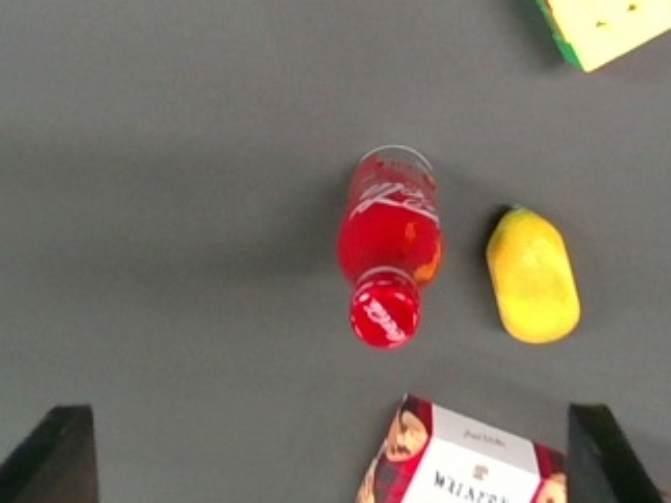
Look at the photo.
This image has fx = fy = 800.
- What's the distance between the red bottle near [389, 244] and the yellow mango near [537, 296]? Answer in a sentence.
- They're about 14.3 centimetres apart.
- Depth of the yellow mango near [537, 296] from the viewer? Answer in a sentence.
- I'd say 46.2 centimetres.
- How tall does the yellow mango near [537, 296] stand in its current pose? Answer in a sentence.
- Its top is 4.9 centimetres up.
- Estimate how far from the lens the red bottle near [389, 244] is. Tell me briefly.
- Estimated at 35.8 centimetres.
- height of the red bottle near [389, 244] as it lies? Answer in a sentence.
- I'd say 19.2 centimetres.
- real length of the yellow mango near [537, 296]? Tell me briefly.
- About 7.9 centimetres.
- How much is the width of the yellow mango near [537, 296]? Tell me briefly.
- Roughly 4.6 centimetres.
